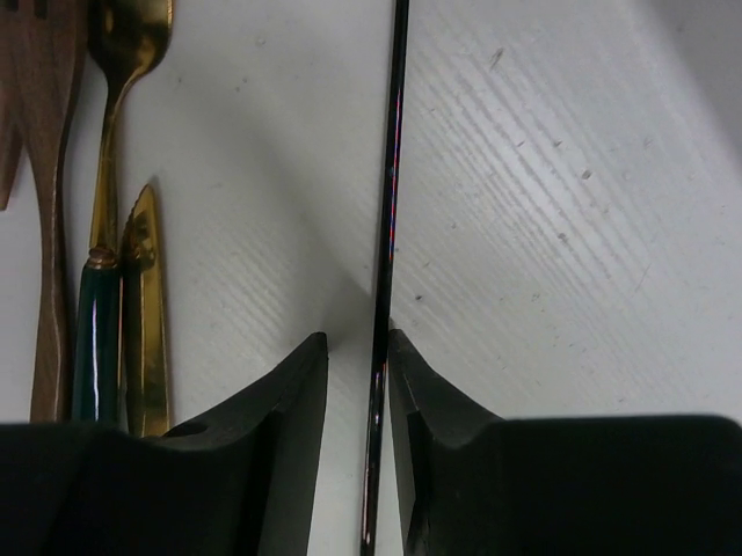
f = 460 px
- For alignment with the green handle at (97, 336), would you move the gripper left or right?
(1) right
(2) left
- 2
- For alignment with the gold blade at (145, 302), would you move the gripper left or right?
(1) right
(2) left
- 2
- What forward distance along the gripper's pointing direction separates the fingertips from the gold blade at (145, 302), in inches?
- 0.2 inches.
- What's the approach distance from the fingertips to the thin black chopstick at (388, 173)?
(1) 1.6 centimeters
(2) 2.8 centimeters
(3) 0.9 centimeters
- 2
